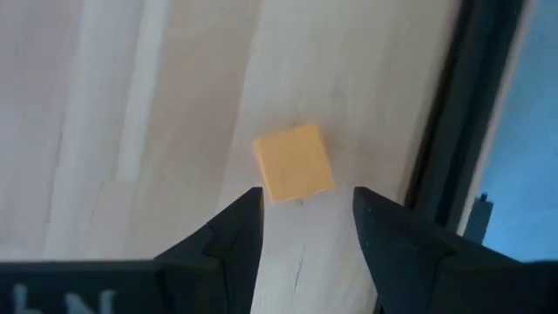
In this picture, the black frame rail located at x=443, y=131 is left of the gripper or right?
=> right
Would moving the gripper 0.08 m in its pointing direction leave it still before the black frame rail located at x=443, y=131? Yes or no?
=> No
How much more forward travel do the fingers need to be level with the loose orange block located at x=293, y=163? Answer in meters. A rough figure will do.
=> 0.02
